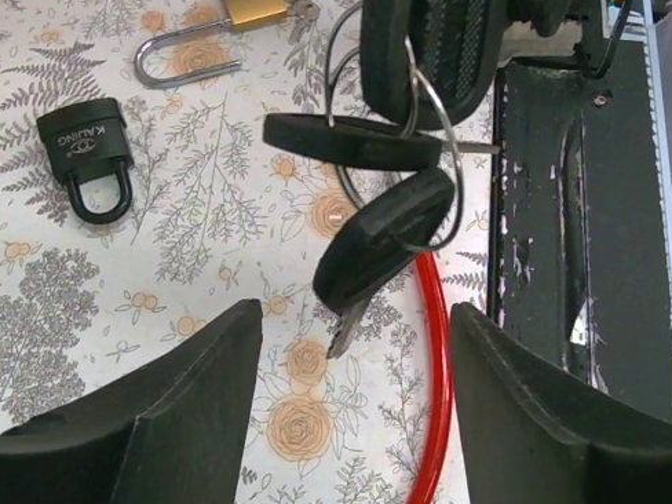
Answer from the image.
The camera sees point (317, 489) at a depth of 358 millimetres.
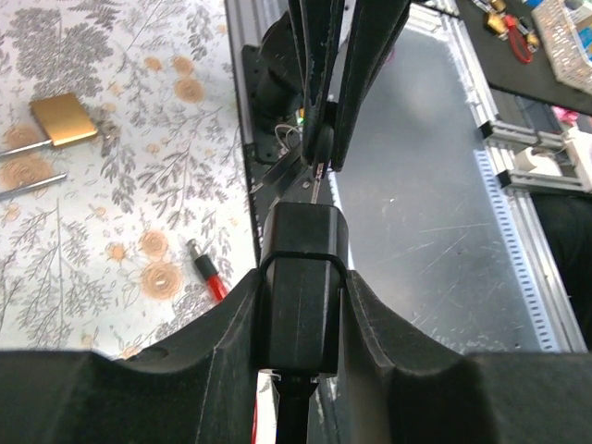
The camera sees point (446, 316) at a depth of 569 millimetres.
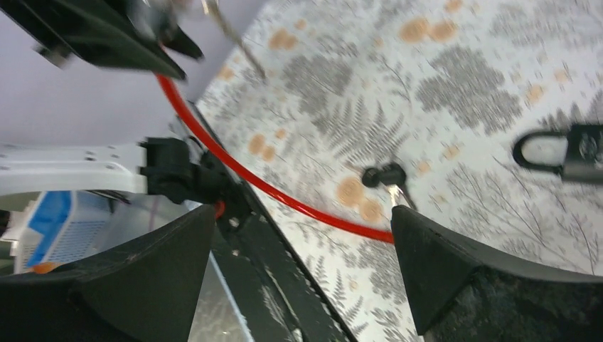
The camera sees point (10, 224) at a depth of 1098 millimetres.
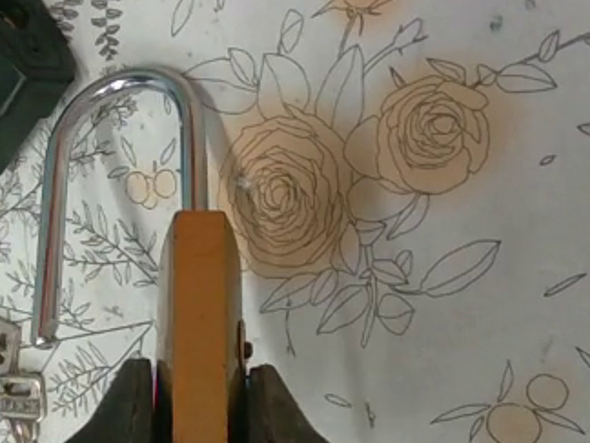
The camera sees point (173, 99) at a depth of 214 millimetres.
